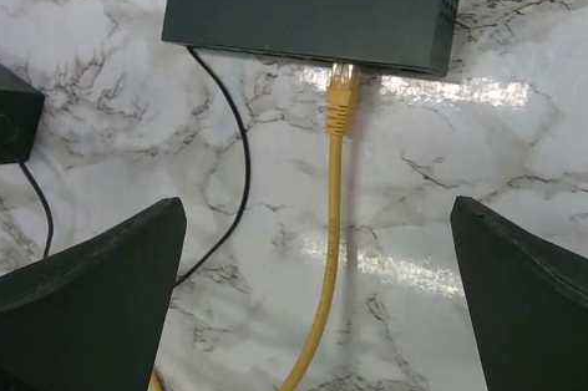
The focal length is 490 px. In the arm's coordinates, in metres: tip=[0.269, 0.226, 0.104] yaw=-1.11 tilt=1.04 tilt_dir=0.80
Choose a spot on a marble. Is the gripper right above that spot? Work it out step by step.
Marble: at (577, 113)
Spot straight below the gripper: (417, 201)
Offset right in the image ~ 0.069 m
Offset up in the image ~ 0.035 m
Image right, in the arm's axes = (cos(yaw), sin(yaw)) = (cos(-1.11), sin(-1.11)) = (0.445, -0.896)
Image up, in the arm's axes = (-sin(yaw), cos(yaw)) = (0.896, 0.445)
Move = offset right * image right + offset up * image up = 0.069 * (0.445, -0.896) + 0.035 * (0.896, 0.445) = (0.062, -0.046) m
Target = tip + move = (0.269, 0.226) + (0.062, -0.046) = (0.331, 0.180) m
Distance to move = sqrt(0.062**2 + (-0.046)**2) = 0.077 m
Lined up (within 0.02 m)? 0.077 >= 0.02, so no
